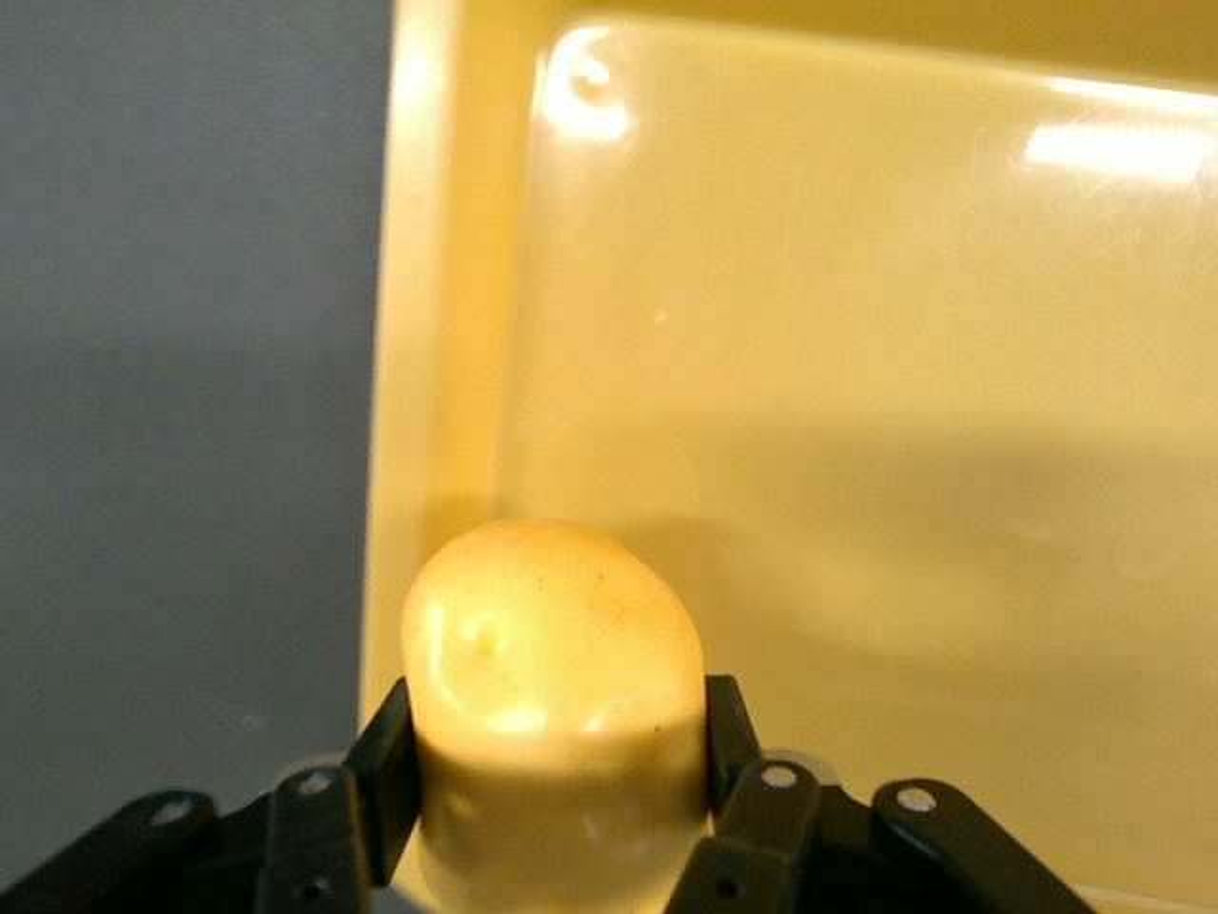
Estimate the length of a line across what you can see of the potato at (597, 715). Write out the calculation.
Real size ≈ 5.3 cm
Endpoints: (414, 721), (705, 713)
Apparent size = √((705 − 414)² + (721 − 713)²) = 291 px
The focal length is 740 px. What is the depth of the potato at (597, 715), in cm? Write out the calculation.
Distance = focal length × real size / apparent size = 740 × 5.3 / 291 = 13.5 cm
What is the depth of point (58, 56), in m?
0.188
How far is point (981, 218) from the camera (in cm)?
17.3
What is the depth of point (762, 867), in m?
0.087
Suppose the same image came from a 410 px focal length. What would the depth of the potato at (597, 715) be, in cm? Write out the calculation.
Distance = focal length × real size / apparent size = 410 × 5.3 / 291 = 7.5 cm
